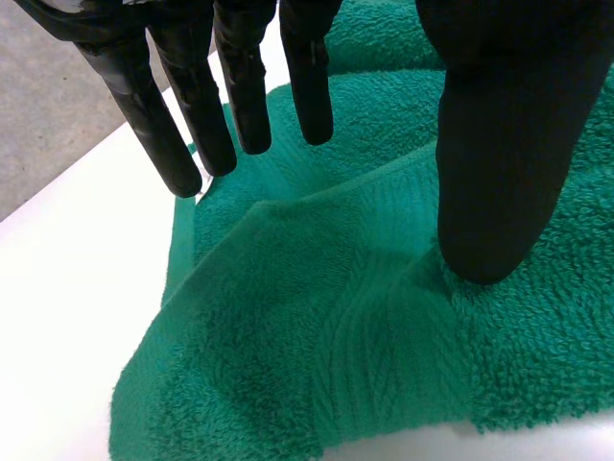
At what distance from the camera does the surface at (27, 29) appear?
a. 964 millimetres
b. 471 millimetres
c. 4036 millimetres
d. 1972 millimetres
b
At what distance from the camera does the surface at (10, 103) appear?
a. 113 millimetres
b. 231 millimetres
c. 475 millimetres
c
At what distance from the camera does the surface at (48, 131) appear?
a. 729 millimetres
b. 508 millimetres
b
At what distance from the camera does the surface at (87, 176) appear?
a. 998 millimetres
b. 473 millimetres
b
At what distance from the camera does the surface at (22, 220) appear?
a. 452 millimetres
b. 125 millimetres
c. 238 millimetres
a
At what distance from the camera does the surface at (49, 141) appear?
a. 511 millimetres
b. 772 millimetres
a
